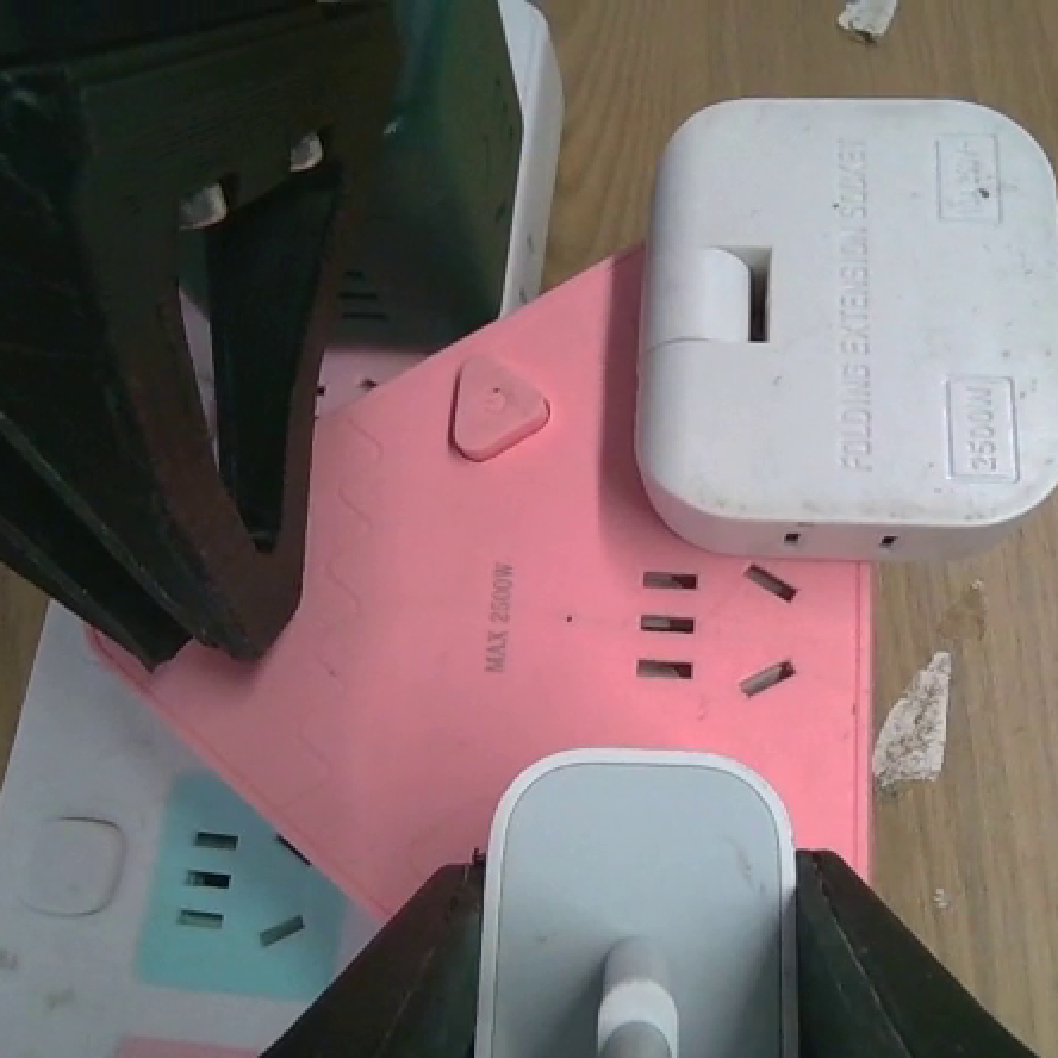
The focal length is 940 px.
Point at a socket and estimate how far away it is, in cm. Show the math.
Position in the image: (241, 918)
Endpoints: (154, 874), (344, 909)
Size in the image = sqrt((344 - 154)^2 + (909 - 874)^2) = 193 px
Physical size: about 3.3 cm
Depth = focal length * physical size / size in the image = 940 * 3.3 / 193 = 16.1 cm
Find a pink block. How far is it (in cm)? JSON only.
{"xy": [475, 637], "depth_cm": 13.2}
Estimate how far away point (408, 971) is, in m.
0.070
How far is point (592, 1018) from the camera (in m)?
0.083
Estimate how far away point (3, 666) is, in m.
0.200
